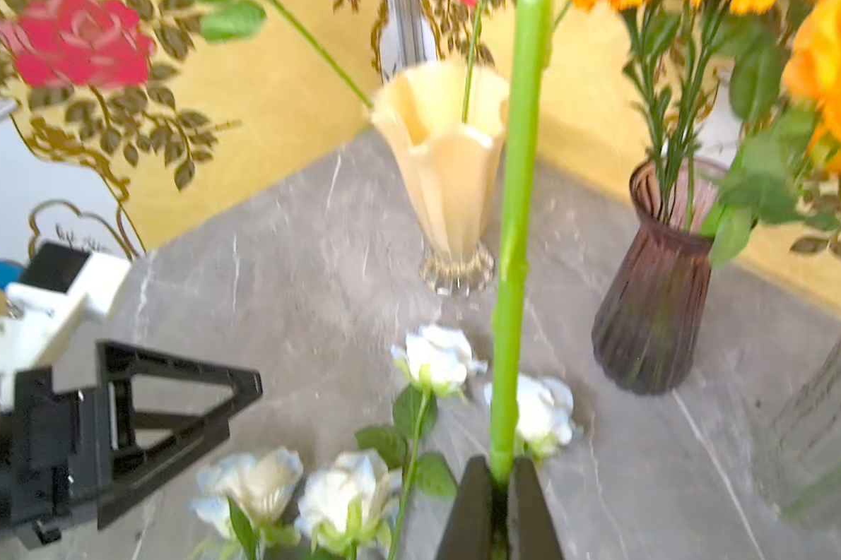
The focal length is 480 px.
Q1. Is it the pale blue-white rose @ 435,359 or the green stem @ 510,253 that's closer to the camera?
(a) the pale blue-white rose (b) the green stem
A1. (b)

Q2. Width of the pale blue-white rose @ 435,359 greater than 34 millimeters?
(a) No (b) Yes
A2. (b)

